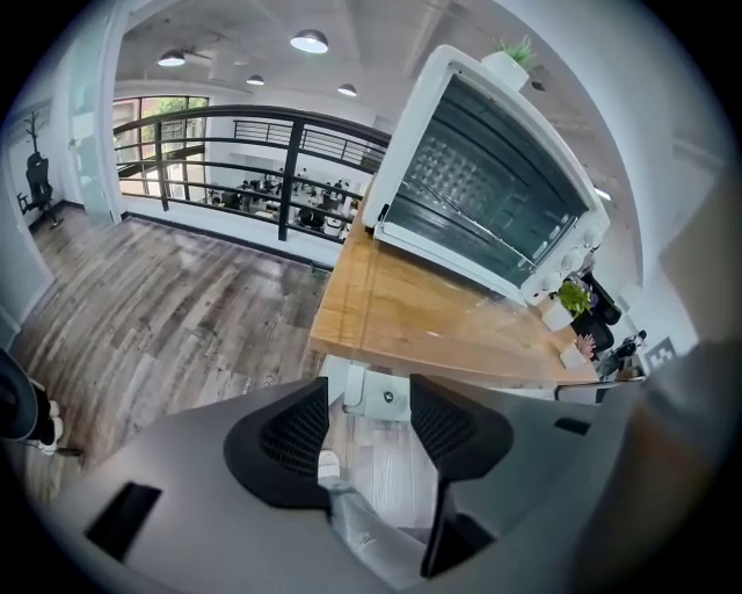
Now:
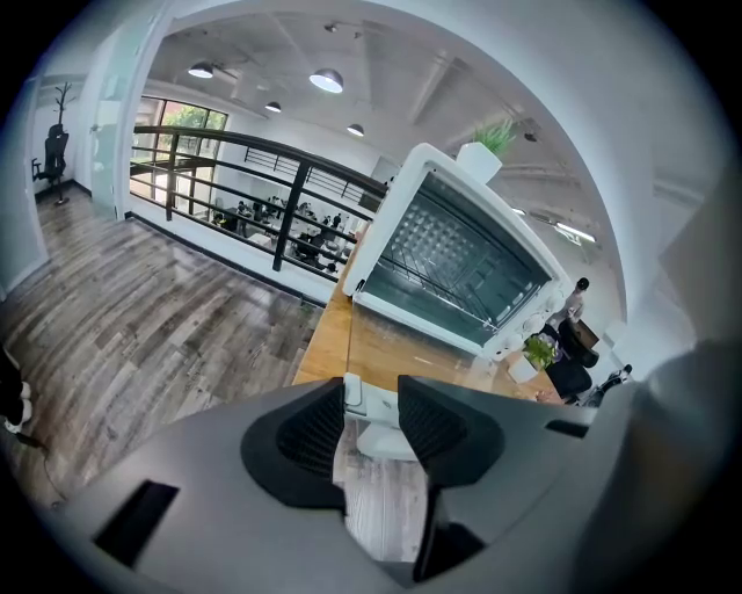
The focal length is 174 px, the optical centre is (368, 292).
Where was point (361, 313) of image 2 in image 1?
[384, 249]
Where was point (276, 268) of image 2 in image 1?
[282, 238]
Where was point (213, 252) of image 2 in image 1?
[216, 231]
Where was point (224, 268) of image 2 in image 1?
[229, 246]
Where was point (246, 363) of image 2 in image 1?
[263, 336]
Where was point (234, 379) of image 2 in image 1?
[253, 353]
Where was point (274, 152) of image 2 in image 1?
[264, 117]
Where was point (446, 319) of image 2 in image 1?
[478, 257]
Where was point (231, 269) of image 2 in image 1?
[236, 246]
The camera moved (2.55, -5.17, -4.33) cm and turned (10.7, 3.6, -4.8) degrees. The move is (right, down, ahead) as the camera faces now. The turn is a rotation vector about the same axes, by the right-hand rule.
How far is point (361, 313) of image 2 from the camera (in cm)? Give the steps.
In image 1: (384, 249)
Lens distortion: small
With the camera's turn undone = (384, 249) rotated by (-10.7, -3.6, 4.8) degrees = (375, 283)
Parallax in y = 283 - 313 = -30 px
Pixels from centre = 283 - 292 = -9 px
Depth = (focal length * move down - pixels from centre * move ahead) / parallax = (174 * (-5.17) - (-9) * (-4.33)) / (-30) = (-899.58 - 38.97) / (-30) = -938.55 / (-30) = 31.3 cm
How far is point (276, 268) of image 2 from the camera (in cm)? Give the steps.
In image 1: (282, 238)
Lens distortion: small
With the camera's turn undone = (282, 238) rotated by (-10.7, -3.6, 4.8) degrees = (276, 264)
Parallax in y = 264 - 268 = -4 px, too small to triangulate
Depth ≈ 128.5 cm
